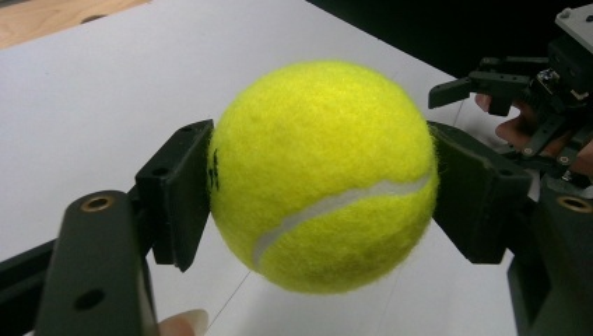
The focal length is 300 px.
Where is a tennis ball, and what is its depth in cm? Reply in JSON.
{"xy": [322, 160], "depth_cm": 5.8}
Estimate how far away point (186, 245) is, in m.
0.08
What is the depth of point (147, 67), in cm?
30.2
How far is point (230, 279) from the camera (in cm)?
19.8
